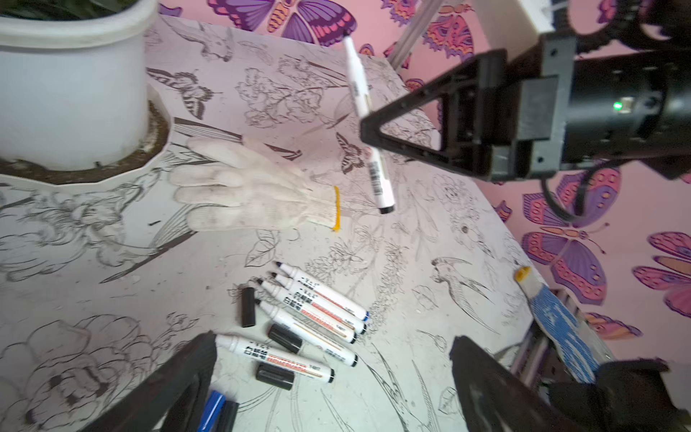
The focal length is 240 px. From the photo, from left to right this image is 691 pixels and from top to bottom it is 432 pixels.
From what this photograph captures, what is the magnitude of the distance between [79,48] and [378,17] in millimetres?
624

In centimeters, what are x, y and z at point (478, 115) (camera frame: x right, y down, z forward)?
(8.4, -5.3, 14.2)

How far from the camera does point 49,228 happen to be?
0.205 m

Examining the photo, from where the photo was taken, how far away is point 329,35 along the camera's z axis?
0.565 m

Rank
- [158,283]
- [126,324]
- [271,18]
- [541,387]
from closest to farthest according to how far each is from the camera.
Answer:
[126,324], [158,283], [541,387], [271,18]

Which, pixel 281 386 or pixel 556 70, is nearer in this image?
pixel 556 70

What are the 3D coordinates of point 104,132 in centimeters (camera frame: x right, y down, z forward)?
(-20.0, -6.4, 21.1)

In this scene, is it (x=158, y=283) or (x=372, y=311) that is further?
(x=372, y=311)

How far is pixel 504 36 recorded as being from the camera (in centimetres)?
15.0

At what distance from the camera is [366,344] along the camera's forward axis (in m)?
0.288

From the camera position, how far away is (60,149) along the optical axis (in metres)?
0.203

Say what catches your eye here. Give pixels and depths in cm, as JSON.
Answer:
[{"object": "blue cap", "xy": [211, 410], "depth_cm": 19.3}]

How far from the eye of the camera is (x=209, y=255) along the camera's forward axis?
9.97 inches

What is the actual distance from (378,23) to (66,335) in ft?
2.435

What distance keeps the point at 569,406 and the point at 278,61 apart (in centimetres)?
68.1

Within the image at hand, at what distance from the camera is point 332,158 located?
41.0 cm

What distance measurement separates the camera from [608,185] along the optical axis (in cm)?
48.0

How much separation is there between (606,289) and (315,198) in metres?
0.660
